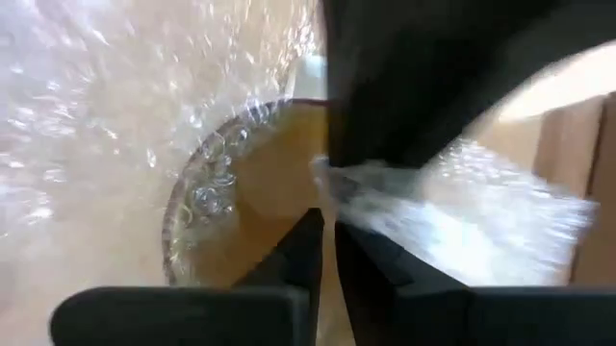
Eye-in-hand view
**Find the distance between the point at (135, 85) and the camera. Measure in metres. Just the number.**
0.161

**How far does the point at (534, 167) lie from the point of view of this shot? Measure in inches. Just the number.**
9.4

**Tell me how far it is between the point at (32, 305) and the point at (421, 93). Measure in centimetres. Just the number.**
19.0

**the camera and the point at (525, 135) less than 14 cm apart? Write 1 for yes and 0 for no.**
0

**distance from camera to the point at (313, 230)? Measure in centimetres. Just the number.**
8.6

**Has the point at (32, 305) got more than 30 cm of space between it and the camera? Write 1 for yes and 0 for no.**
0

